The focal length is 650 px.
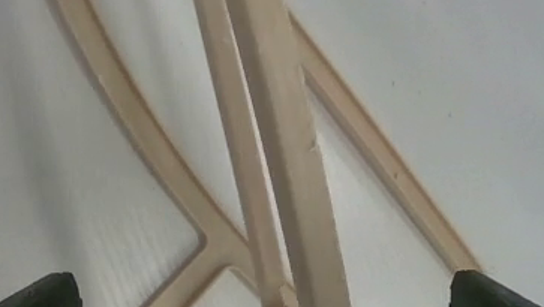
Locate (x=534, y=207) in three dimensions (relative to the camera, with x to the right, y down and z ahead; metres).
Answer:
(0.172, 0.036, 0.424)

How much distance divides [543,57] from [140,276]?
320mm

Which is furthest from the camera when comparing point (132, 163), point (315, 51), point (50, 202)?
point (315, 51)

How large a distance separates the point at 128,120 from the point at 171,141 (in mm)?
23

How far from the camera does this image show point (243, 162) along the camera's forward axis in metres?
0.322

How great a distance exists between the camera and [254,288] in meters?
0.314

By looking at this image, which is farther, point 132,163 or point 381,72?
point 381,72

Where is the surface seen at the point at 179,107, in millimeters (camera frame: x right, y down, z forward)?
(-45, -22, 314)

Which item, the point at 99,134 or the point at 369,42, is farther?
the point at 369,42

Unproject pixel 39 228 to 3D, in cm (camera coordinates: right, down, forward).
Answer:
(-9.9, 3.2, 27.3)

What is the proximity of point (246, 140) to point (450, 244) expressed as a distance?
14.5cm

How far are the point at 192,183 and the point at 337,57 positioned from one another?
11.5 cm

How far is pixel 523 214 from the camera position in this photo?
1.371 feet

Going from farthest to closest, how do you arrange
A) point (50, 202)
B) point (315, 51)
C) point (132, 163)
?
1. point (315, 51)
2. point (132, 163)
3. point (50, 202)

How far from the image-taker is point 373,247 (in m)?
0.356

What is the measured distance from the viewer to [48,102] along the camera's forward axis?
0.284 meters

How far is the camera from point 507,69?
432mm

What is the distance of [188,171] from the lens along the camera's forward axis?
30.9 centimetres

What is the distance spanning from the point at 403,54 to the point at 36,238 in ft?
0.766

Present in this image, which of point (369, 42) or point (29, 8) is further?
point (369, 42)

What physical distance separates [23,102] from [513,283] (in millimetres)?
306

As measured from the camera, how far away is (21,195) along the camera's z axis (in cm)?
27.1

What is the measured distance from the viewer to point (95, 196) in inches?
11.28
